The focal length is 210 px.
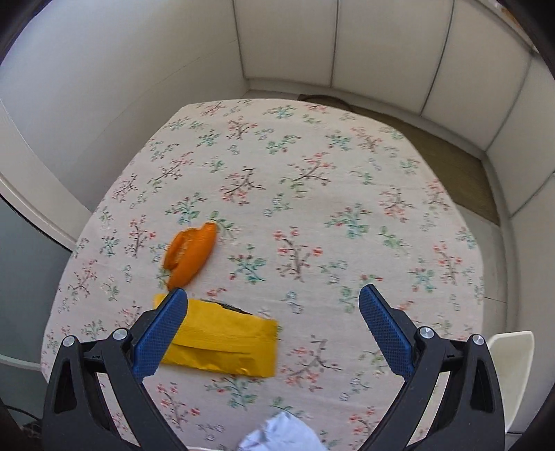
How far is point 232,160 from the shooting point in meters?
0.279

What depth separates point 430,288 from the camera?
19.1 centimetres

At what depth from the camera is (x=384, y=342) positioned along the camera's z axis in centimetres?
7.4

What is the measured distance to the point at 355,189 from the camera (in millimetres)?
251

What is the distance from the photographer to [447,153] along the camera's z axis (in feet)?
2.131

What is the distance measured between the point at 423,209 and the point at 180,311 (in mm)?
296

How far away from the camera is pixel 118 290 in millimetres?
207

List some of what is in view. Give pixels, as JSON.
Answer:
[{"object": "white bin", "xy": [513, 361]}]

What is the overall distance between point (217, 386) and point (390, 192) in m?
0.305

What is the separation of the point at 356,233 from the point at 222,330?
172 millimetres

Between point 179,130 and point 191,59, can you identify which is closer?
point 179,130

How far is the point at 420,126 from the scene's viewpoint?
698 millimetres

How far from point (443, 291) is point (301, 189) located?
8.56 inches

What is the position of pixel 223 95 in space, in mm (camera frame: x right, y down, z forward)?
(-201, -542, 725)

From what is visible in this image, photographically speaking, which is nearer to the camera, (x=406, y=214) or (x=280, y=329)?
(x=280, y=329)

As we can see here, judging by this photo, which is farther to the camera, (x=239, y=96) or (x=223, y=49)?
(x=239, y=96)

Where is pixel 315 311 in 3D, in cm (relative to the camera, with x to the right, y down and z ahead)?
(4.1, 7.8, 19.3)

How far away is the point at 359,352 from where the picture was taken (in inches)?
6.70
